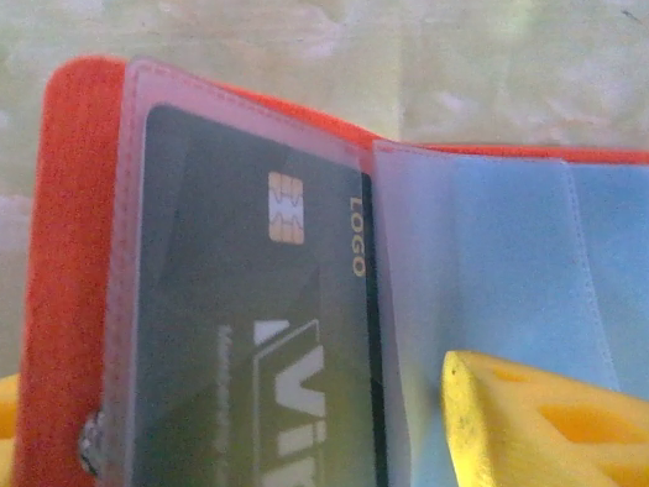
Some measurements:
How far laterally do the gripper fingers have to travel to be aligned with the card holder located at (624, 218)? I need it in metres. Right 0.081 metres
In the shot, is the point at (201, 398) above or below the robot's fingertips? Below
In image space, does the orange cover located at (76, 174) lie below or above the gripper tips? Above
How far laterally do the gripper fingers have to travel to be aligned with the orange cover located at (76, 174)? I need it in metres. Left 0.026 metres
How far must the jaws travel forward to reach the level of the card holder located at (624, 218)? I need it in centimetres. About 3.2 centimetres
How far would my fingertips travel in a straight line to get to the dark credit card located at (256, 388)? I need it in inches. About 1.1 inches
